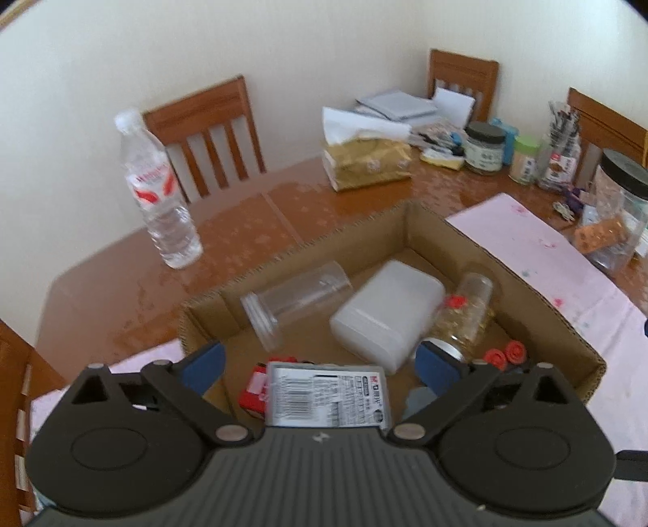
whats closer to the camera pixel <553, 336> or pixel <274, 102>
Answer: pixel <553, 336>
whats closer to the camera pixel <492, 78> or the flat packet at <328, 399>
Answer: flat packet at <328, 399>
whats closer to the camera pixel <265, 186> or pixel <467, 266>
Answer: pixel <467, 266>
